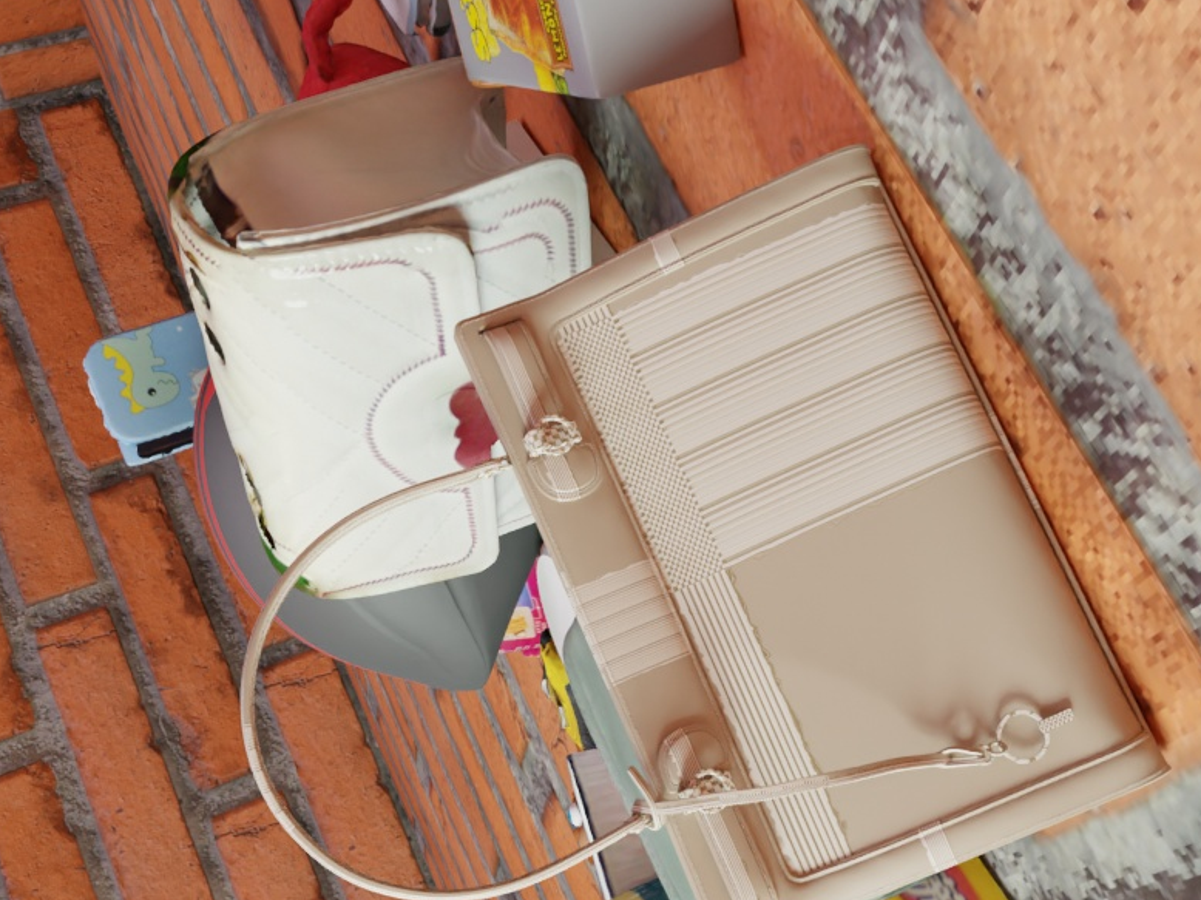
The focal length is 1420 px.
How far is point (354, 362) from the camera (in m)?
0.51
